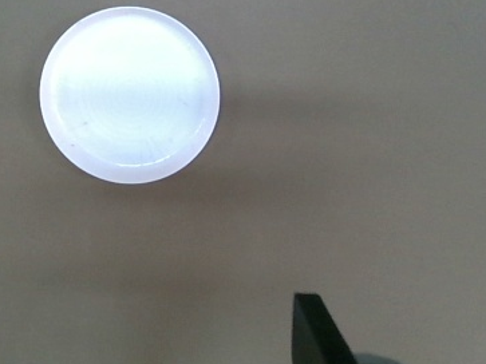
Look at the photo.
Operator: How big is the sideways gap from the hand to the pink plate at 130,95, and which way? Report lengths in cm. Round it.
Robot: 4 centimetres to the left
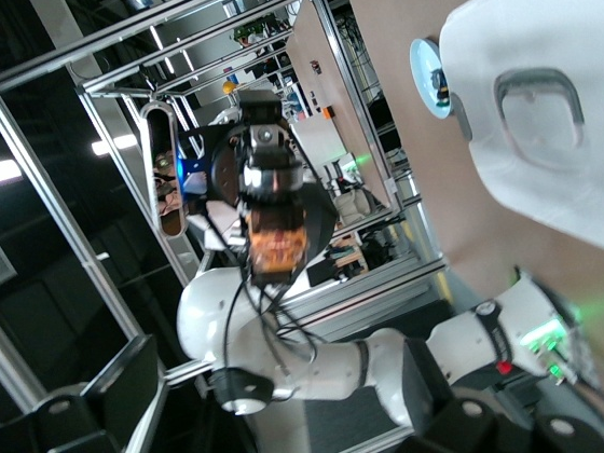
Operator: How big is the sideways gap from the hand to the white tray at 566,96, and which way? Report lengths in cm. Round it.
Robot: 21 centimetres to the right
